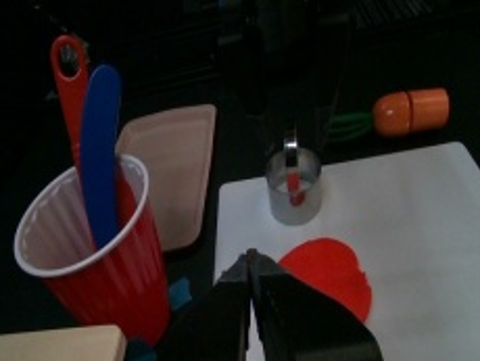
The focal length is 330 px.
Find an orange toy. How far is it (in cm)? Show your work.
Location: (416, 109)
Edges: (375, 117), (449, 108)
Apparent size = √((449 - 375)² + (117 - 108)²) = 75 px
Real size ≈ 7.9 cm
Depth = focal length · real size / apparent size = 330 · 7.9 / 75 = 34.8 cm
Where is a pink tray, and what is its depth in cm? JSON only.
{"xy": [174, 165], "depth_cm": 44.4}
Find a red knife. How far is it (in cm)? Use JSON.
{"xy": [67, 82], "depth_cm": 25.6}
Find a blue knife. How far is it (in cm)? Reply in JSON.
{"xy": [101, 145], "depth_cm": 25.5}
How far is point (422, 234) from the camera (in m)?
0.303
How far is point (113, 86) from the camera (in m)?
0.254
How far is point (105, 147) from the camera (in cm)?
25.6
